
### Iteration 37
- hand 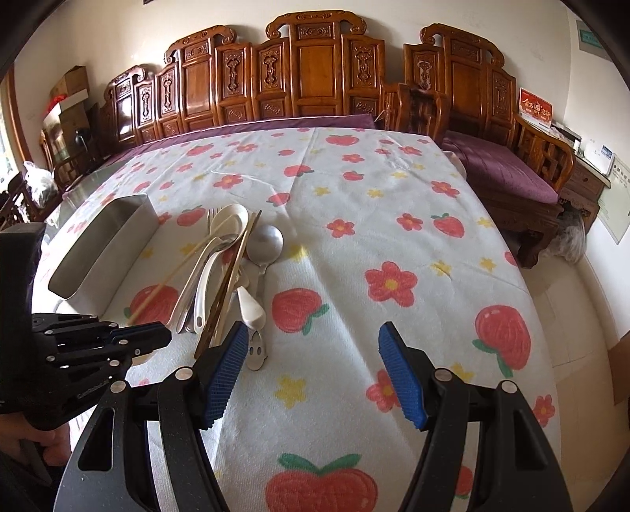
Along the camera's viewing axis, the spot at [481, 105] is 854 mm out.
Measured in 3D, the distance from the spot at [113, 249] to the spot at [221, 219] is 157 mm.
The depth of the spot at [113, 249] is 234 mm.

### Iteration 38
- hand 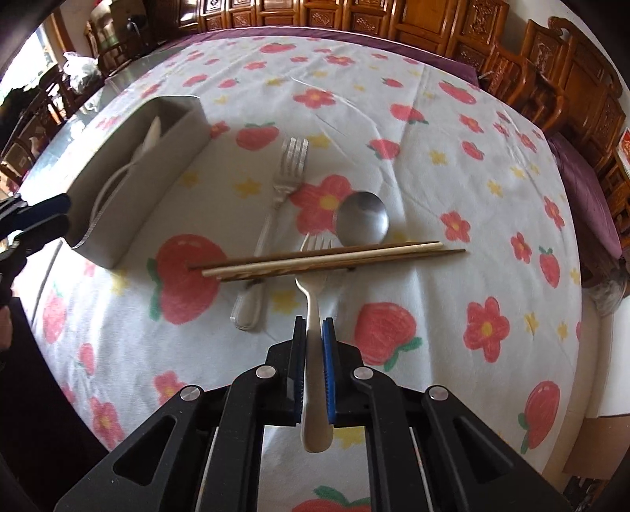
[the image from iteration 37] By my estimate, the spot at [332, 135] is 539 mm from the camera.
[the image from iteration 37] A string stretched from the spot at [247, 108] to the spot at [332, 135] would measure 874 mm.

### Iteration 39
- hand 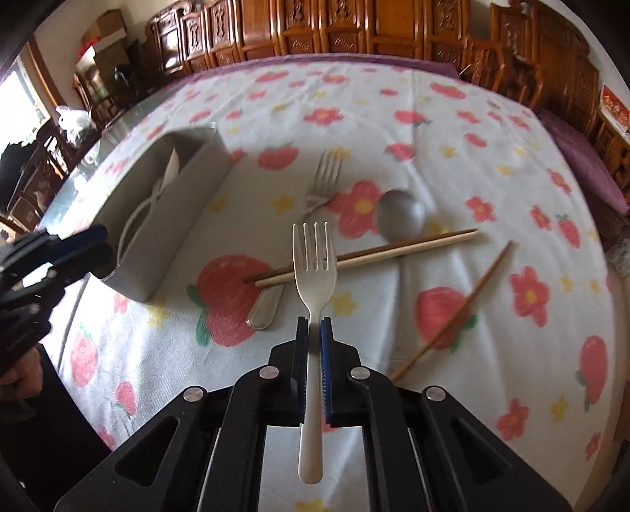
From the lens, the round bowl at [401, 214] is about 188 mm away.
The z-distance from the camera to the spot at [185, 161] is 292 mm.
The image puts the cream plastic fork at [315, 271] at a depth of 145 mm.
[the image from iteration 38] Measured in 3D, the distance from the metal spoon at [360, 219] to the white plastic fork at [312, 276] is 58 mm.
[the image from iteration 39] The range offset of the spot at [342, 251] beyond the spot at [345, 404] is 124 mm.
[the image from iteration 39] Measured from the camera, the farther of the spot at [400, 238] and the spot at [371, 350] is the spot at [400, 238].
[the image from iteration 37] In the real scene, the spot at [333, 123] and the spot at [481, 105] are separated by 849 mm, point to point.
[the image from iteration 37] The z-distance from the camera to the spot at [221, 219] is 295 mm.
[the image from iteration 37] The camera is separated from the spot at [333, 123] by 949 mm.
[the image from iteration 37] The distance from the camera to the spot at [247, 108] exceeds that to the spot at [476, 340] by 906 mm.
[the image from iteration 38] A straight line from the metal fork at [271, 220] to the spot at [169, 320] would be 120 mm long.
